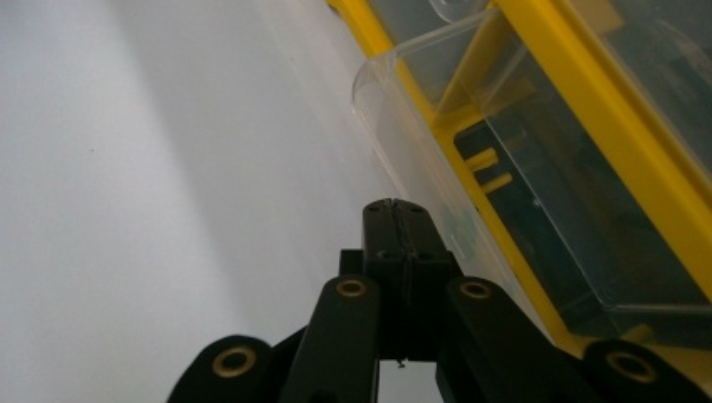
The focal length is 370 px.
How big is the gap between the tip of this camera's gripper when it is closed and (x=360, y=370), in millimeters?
62

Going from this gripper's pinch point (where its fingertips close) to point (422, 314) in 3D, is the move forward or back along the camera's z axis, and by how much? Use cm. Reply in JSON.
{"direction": "back", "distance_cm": 3.2}

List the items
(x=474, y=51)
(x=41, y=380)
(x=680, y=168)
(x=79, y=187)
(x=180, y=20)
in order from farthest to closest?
1. (x=180, y=20)
2. (x=79, y=187)
3. (x=41, y=380)
4. (x=474, y=51)
5. (x=680, y=168)

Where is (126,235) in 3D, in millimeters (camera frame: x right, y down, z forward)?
(-121, 18, 192)

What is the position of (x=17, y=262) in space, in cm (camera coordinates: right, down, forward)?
(-17.4, 3.2, 18.7)

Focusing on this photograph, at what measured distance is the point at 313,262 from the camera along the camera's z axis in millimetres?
193

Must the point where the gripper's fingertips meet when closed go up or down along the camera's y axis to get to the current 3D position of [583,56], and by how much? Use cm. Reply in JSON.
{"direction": "up", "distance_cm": 4.4}

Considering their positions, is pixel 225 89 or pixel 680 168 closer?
pixel 680 168

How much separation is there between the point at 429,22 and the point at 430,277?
0.126 metres

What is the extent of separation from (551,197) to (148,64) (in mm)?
242

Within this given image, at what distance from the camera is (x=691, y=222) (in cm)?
8.5

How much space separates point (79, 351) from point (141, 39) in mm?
181

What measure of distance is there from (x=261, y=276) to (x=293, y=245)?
0.074 feet

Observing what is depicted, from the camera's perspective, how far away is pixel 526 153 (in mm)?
188

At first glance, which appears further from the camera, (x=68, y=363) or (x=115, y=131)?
(x=115, y=131)

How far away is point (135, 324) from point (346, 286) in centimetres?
15.7

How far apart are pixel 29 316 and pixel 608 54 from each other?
25.9 centimetres

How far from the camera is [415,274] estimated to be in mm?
80

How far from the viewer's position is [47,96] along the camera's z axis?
0.697 feet

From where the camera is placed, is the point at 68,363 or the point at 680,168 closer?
the point at 680,168

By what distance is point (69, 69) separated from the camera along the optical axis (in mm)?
218

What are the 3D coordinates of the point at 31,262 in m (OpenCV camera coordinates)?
(-0.167, 0.032, 0.187)

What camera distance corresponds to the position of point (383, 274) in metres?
0.081

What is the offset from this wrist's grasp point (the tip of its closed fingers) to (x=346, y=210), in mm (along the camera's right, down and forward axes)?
(-14, -1, 89)

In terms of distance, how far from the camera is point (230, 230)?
19.5cm

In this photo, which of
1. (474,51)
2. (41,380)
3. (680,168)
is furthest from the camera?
(41,380)

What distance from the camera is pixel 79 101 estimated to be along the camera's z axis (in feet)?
0.697
